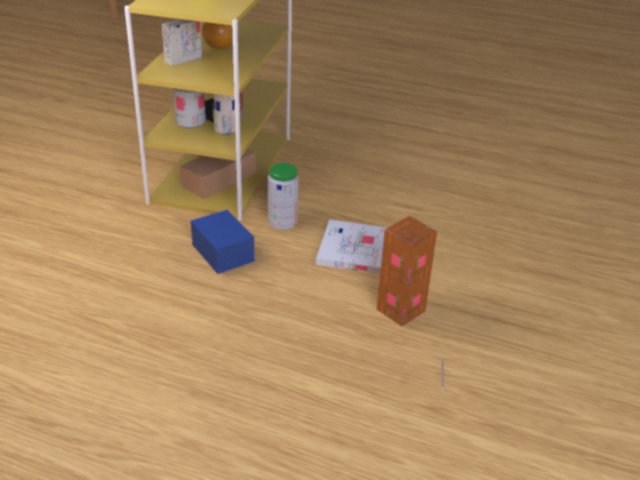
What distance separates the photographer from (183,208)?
1873 millimetres

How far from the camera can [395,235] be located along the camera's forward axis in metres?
1.467

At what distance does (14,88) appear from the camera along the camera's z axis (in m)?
2.387

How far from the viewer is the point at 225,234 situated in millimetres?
1679

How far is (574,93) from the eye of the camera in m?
2.508

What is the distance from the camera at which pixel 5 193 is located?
190.4 centimetres

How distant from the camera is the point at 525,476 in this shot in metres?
1.270

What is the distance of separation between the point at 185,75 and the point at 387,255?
2.027 feet

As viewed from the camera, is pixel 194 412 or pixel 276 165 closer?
pixel 194 412

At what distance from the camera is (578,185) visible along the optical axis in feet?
6.677

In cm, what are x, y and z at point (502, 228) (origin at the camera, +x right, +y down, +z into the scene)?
(43.2, -2.7, 185.8)

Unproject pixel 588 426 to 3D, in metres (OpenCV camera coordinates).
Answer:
(0.466, 0.324, 1.362)

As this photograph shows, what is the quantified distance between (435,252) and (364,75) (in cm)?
98.3

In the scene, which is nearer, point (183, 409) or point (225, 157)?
point (183, 409)

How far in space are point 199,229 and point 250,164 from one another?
33.8 cm

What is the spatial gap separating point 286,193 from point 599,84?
53.09 inches

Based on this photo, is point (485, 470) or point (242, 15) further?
point (242, 15)

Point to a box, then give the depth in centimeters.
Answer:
(405, 270), 148.4 centimeters
